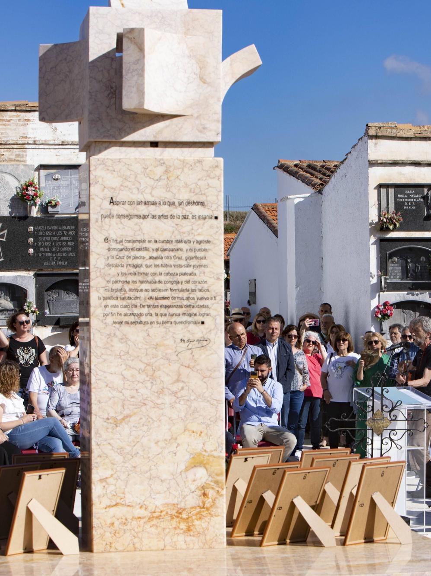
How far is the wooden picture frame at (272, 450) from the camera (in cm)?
546.5
